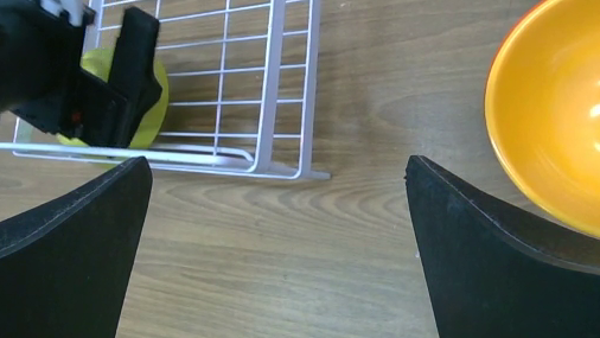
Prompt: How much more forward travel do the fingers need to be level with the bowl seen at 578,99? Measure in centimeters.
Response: 6.3

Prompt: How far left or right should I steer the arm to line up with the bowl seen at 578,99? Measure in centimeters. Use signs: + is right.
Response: 14.2

